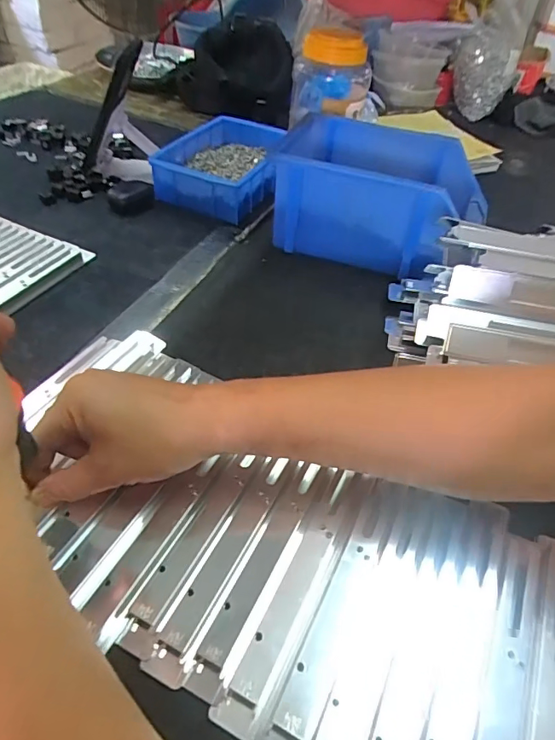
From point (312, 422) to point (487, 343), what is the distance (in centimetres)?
18.4

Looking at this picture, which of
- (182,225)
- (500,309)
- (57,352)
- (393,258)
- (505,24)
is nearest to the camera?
(500,309)

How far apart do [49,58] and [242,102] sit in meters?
1.704

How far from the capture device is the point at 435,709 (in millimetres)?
254

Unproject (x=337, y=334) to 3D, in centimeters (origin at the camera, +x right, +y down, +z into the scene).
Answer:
(6.1, -3.5, 47.8)

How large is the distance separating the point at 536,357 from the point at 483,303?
62 millimetres

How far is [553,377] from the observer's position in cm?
28.1

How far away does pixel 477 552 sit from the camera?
31.0cm

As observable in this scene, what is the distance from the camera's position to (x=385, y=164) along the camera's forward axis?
1.926ft

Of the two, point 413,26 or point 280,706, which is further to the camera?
point 413,26

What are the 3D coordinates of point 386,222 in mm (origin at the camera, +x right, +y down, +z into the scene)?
(118, -158, 512)

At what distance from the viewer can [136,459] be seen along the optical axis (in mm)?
292

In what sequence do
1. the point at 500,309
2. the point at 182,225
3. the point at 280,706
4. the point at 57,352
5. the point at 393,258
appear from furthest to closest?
the point at 182,225, the point at 393,258, the point at 57,352, the point at 500,309, the point at 280,706

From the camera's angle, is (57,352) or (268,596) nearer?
(268,596)

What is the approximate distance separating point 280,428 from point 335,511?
8.1cm

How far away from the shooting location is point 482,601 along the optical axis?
0.291m

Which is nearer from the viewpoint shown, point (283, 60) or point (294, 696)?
point (294, 696)

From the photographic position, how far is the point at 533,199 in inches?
28.90

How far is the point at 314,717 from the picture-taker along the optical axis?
9.63 inches

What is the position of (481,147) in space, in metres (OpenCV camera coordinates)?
(0.323, -0.351, 0.757)

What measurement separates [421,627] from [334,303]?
1.080 feet

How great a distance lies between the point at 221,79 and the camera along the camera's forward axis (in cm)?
74.1

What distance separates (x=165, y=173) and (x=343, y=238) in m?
0.241
